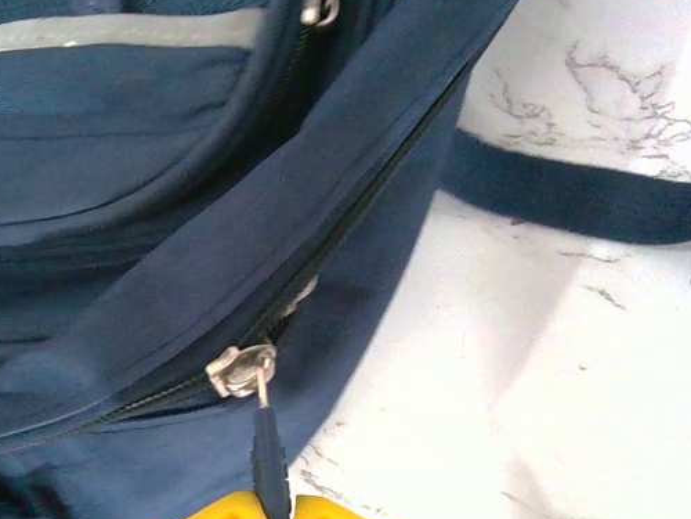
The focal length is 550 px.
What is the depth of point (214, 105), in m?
0.125
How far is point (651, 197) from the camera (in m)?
0.167
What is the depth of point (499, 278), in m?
0.173
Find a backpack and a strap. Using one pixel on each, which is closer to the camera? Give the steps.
Backpack: pixel (116, 193), depth ≈ 12.4 cm
Strap: pixel (623, 206), depth ≈ 16.8 cm
Depths: 12.4 < 16.8
Closer: backpack
